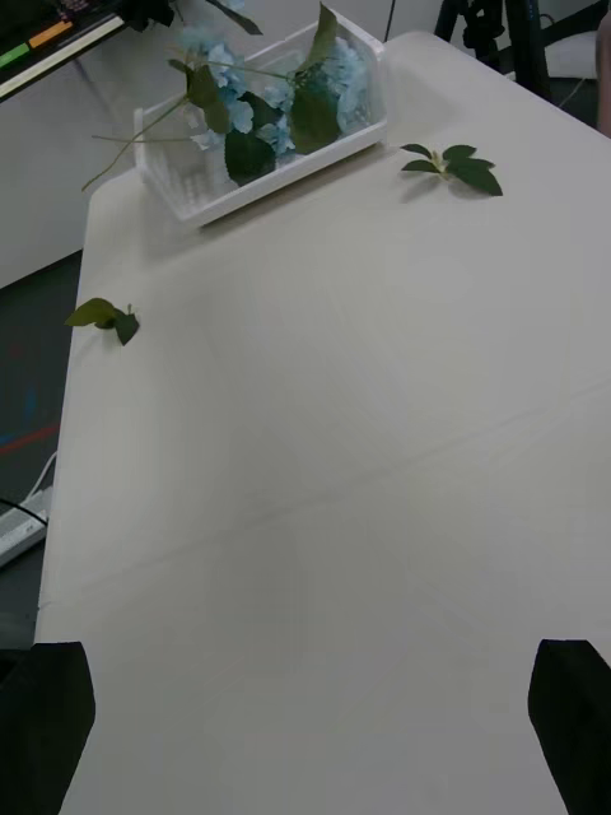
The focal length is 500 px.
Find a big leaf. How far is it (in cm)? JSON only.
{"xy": [242, 157], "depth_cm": 75.0}
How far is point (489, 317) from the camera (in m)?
0.48
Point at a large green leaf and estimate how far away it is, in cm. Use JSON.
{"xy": [203, 89], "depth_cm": 72.0}
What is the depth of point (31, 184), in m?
2.35
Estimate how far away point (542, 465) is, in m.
0.38
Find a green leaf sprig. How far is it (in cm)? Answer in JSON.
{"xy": [461, 162], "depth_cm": 63.2}
